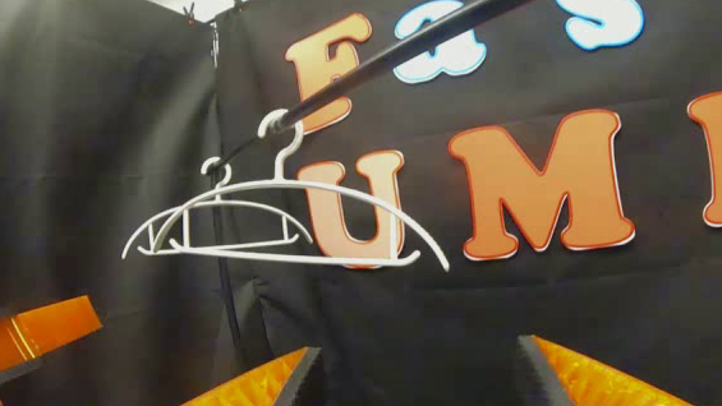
camera distance difference pixel (267, 353) vs pixel (134, 46): 23.9 cm.
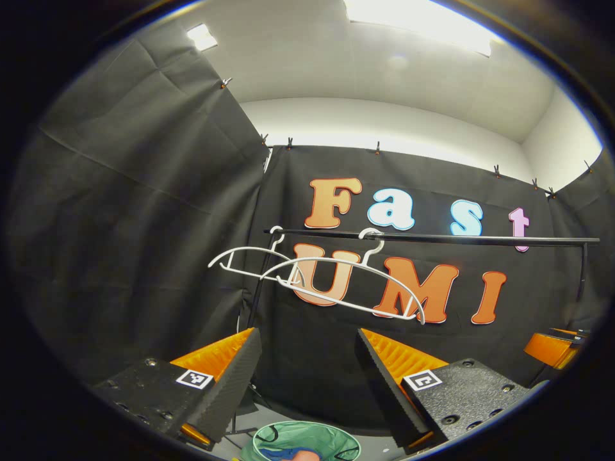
camera distance difference pixel (254, 198) vs pixel (205, 200): 37.5 cm.
